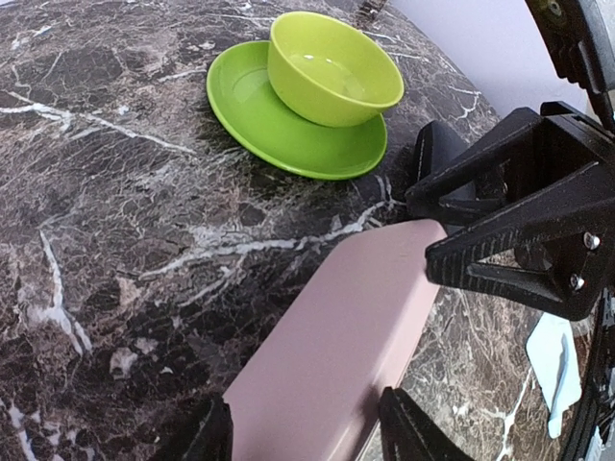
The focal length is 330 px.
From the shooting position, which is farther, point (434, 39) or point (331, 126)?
point (434, 39)

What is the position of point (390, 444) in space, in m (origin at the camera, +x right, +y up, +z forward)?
(0.025, -0.057, 0.074)

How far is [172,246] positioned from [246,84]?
5.53 inches

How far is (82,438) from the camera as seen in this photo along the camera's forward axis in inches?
4.33

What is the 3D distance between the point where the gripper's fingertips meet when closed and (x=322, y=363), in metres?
0.02

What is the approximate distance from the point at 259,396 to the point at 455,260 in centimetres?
8.5

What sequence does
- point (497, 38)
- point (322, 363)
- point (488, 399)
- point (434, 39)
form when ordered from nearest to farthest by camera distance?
point (322, 363)
point (488, 399)
point (497, 38)
point (434, 39)

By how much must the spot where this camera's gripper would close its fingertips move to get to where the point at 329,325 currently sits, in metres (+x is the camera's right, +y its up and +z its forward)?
(0.009, 0.019, 0.029)

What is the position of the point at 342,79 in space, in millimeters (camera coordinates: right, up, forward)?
(39, 136, 271)

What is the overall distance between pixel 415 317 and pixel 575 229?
0.211 feet

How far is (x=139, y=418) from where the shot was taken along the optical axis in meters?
0.13

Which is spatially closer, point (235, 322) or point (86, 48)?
point (235, 322)

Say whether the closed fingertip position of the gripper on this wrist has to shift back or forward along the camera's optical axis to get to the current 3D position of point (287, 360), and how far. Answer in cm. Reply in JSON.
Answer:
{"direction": "forward", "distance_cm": 2.3}

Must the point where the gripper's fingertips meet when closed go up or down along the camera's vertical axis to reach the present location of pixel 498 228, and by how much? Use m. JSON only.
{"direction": "up", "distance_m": 0.055}

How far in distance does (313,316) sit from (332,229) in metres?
0.10

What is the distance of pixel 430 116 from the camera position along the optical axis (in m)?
0.35

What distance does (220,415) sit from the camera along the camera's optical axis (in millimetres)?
78

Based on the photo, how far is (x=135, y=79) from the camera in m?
0.21

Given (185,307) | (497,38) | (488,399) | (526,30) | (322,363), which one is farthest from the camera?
(497,38)

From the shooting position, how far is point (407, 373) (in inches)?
7.64

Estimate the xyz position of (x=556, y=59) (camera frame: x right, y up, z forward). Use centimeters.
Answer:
(9.8, 6.6, 8.7)

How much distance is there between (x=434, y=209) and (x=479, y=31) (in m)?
0.59

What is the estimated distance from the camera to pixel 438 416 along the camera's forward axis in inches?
7.42

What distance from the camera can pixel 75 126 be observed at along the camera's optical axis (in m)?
0.17

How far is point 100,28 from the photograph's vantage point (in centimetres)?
21.7

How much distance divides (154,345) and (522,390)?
0.987ft

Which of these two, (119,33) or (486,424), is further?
(119,33)
